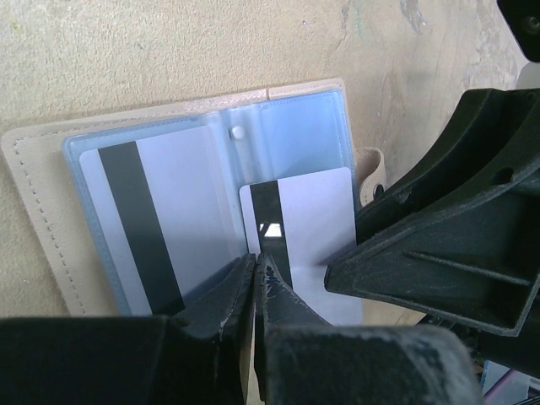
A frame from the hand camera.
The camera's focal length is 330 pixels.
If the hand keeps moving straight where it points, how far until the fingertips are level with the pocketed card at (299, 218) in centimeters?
Approximately 1.5 cm
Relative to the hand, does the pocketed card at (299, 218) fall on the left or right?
Right
